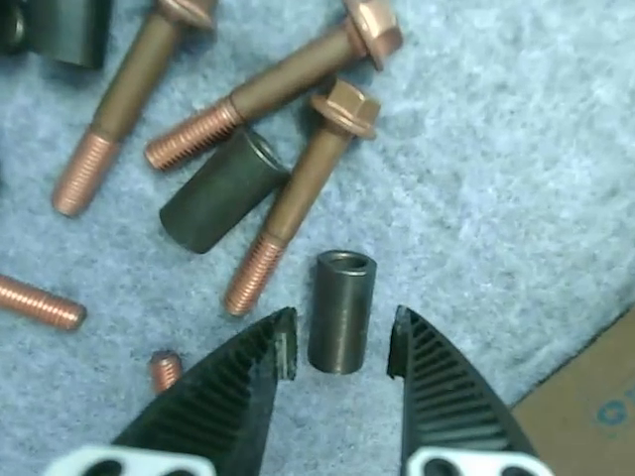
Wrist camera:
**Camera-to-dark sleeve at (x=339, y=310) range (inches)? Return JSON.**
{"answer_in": 5.1}

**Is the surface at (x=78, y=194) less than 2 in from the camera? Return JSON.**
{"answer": false}

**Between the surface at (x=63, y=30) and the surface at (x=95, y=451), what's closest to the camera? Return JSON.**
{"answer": "surface at (x=95, y=451)"}

